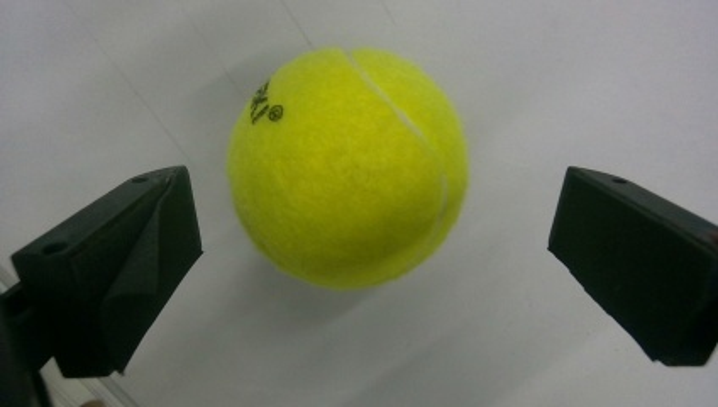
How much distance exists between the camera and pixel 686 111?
0.509ft

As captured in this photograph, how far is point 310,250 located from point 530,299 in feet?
0.390

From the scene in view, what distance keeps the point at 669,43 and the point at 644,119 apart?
0.032m

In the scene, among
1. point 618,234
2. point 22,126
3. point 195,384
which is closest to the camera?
point 618,234

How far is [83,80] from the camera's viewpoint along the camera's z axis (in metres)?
0.122

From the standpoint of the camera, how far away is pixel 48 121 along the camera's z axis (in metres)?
0.122

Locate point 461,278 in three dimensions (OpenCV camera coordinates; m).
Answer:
(0.043, 0.032, 0.153)

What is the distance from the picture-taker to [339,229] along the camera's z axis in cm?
8.0

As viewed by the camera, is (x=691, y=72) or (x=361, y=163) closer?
(x=361, y=163)

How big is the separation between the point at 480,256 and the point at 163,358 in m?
0.131

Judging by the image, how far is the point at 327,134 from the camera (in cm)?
7.6

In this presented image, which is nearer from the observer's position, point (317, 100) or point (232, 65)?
point (317, 100)

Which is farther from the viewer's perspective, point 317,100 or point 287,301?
point 287,301

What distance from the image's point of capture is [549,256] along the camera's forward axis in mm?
157

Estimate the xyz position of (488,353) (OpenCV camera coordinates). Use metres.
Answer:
(0.057, 0.066, 0.160)

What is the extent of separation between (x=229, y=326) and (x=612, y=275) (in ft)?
0.414

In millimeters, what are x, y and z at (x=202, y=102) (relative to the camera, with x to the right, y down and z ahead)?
(-54, -35, 128)

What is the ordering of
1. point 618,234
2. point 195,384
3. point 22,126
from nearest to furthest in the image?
point 618,234 → point 22,126 → point 195,384

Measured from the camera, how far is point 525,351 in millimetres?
162

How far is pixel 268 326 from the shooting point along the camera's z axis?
0.472ft

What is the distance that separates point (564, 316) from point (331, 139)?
145 mm

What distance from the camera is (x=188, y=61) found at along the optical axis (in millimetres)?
126

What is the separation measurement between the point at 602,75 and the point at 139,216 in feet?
0.556
